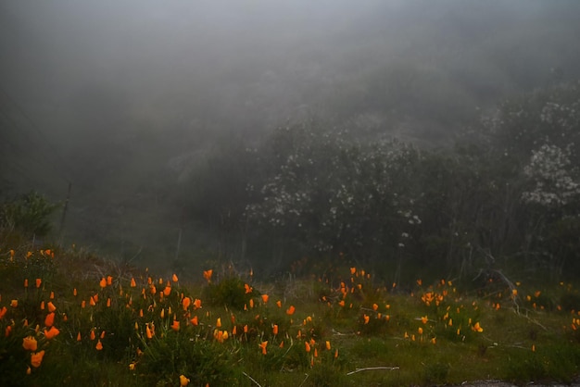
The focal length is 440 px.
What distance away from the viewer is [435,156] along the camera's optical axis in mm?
25625

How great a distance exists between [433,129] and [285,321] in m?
38.7

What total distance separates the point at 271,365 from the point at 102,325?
1581 millimetres

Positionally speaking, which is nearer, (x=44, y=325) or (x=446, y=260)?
(x=44, y=325)

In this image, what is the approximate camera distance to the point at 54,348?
10.9ft

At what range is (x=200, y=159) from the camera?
39062 mm

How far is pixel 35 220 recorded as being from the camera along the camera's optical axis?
10.6 metres

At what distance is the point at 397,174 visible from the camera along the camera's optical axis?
25.4 metres

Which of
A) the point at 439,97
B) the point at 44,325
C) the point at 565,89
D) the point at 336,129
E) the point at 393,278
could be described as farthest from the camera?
the point at 439,97

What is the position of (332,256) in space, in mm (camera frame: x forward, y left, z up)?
(25906, -2473, -3724)

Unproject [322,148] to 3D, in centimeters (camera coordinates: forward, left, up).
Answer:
(2892, -215, 294)

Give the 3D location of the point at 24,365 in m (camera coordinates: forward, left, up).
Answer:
(2.64, 1.59, -1.03)

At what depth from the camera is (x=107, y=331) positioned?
12.9ft

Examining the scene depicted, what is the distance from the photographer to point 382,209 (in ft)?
80.8

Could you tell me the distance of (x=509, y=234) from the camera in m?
23.6

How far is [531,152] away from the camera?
26656 millimetres

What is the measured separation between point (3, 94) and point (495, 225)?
58.4 m

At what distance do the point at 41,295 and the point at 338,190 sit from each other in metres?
21.8

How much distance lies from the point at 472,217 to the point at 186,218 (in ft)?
74.5

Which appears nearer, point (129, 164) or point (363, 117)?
point (363, 117)

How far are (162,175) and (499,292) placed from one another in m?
38.9

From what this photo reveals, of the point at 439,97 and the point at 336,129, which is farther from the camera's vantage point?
the point at 439,97

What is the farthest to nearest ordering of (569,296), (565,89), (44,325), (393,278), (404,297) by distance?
(565,89)
(393,278)
(569,296)
(404,297)
(44,325)
